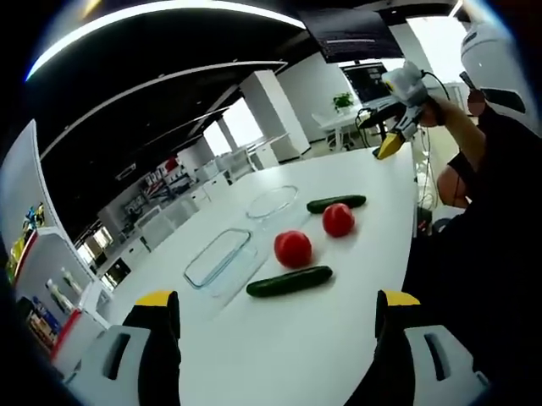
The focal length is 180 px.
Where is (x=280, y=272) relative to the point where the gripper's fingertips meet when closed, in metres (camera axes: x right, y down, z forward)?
(0.010, 0.084, 0.219)

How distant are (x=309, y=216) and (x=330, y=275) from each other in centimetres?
22.4

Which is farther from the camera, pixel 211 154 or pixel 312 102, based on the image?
pixel 211 154

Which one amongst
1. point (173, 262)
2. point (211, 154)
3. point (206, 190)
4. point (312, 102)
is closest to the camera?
point (173, 262)

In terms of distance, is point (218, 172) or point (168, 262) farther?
point (218, 172)

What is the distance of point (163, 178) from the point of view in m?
5.410

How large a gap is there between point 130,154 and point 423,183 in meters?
6.035

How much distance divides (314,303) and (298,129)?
14.718 feet

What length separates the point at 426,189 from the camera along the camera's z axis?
1279mm

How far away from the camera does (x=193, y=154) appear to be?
562.7 centimetres

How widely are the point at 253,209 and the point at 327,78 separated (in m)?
4.595

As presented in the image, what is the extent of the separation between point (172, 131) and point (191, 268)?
561.4 cm

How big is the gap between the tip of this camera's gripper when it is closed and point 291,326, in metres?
0.168

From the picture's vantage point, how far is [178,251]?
700 millimetres

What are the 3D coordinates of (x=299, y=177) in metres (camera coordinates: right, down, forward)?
(0.097, -0.127, 0.779)

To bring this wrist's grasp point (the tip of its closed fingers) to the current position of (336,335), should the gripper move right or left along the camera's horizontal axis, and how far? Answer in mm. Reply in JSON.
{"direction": "right", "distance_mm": 82}

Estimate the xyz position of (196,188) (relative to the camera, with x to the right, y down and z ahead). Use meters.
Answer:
(-1.232, -0.272, 2.519)

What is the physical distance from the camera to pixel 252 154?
3.055m

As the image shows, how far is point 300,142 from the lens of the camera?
4.253 metres

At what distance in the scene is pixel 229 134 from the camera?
548.0cm

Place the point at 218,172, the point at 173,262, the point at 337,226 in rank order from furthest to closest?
the point at 218,172
the point at 173,262
the point at 337,226

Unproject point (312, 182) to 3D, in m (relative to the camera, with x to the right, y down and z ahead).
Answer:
(0.133, -0.089, 0.658)

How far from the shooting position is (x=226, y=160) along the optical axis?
8.904 feet

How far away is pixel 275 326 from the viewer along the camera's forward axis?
23.8 cm

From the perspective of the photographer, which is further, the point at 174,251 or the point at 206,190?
the point at 206,190

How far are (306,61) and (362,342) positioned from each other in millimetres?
5201

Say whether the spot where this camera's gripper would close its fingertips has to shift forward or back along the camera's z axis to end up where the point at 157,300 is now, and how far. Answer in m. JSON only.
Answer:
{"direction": "back", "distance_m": 0.049}
